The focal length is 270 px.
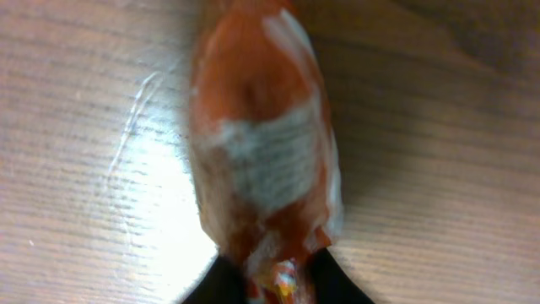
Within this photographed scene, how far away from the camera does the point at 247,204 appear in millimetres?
66

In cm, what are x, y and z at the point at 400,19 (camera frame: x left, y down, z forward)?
(-3.3, -3.3, 6.8)

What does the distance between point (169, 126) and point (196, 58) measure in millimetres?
22

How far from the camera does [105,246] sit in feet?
0.329

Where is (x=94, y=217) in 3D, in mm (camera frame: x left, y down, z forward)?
(60, 23, 94)

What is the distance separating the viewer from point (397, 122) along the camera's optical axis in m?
0.079

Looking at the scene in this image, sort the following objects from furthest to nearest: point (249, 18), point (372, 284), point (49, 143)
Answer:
point (372, 284) > point (49, 143) > point (249, 18)

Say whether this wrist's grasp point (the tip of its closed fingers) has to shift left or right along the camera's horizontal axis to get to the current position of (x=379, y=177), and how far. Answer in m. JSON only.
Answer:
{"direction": "right", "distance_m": 0.036}

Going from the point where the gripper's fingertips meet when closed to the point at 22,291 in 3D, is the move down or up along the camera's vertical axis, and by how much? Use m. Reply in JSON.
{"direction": "down", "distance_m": 0.022}

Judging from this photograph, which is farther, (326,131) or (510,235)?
(510,235)

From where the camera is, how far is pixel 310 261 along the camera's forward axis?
7.5 cm

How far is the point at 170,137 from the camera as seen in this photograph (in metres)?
0.081

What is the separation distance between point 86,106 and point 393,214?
0.102 metres

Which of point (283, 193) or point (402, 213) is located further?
point (402, 213)

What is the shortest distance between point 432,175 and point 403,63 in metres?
0.038

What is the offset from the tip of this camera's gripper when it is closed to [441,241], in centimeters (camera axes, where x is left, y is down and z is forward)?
(-6.4, -0.2, 0.4)

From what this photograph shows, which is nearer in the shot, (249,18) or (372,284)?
(249,18)

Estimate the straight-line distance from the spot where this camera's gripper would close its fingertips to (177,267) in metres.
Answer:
0.037

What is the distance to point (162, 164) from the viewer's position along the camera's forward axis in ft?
0.280

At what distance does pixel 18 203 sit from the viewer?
0.092 m

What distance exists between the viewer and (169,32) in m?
0.069

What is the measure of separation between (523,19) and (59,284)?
0.176 metres

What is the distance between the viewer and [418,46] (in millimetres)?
70

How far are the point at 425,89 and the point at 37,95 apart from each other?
108 millimetres

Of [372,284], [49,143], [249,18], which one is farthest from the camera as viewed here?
[372,284]

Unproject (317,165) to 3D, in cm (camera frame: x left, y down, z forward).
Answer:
(-1.3, 0.4, 6.9)
